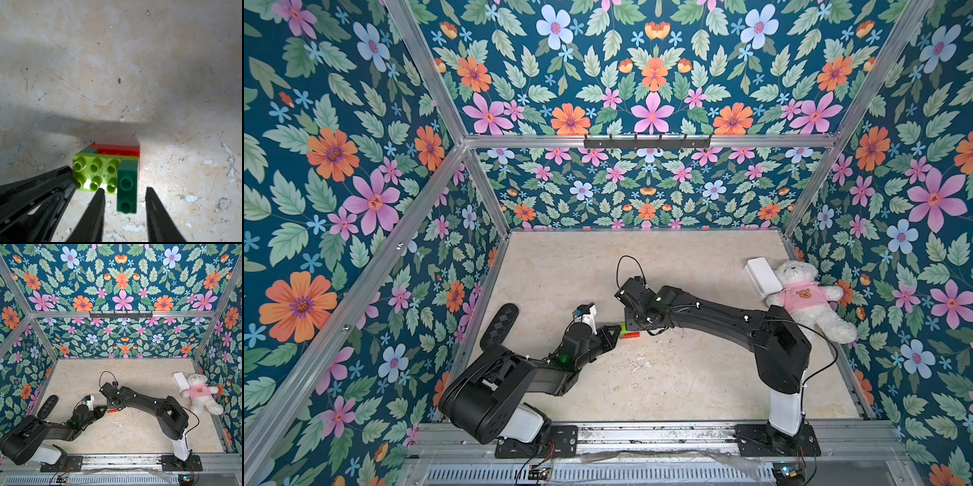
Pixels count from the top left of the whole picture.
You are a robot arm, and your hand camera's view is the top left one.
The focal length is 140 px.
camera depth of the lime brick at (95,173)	12.1 centimetres
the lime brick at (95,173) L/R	left
